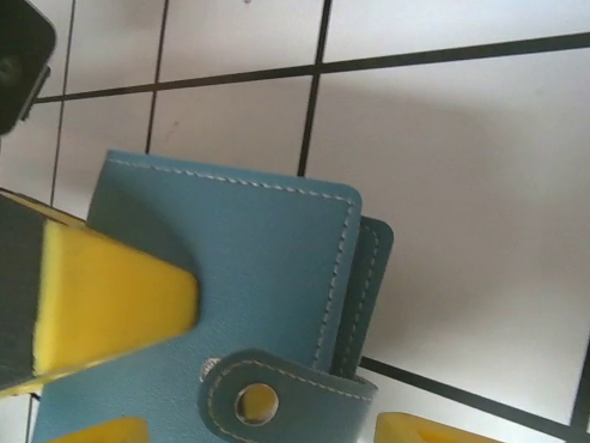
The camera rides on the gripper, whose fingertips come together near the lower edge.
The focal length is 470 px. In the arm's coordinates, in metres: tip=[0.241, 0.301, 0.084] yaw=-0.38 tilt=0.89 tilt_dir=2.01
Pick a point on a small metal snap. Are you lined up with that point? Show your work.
Small metal snap: pixel (257, 402)
Where the gripper would land if it went straight down: (312, 423)
Offset right in the image ≈ -0.008 m
Offset up in the image ≈ 0.006 m
Image right, in the arm's axes = (cos(yaw), sin(yaw)) = (cos(-0.38), sin(-0.38)) = (0.929, -0.371)
Image up, in the arm's axes = (-sin(yaw), cos(yaw)) = (0.371, 0.929)
Move = offset right · image right + offset up · image up = -0.008 · (0.929, -0.371) + 0.006 · (0.371, 0.929) = (-0.005, 0.009) m
Goal = tip + move = (0.241, 0.301) + (-0.005, 0.009) = (0.236, 0.310) m
Distance to move = √((-0.005)² + 0.009²) = 0.010 m
Lined up (within 0.02 m)? 0.010 < 0.02, so yes
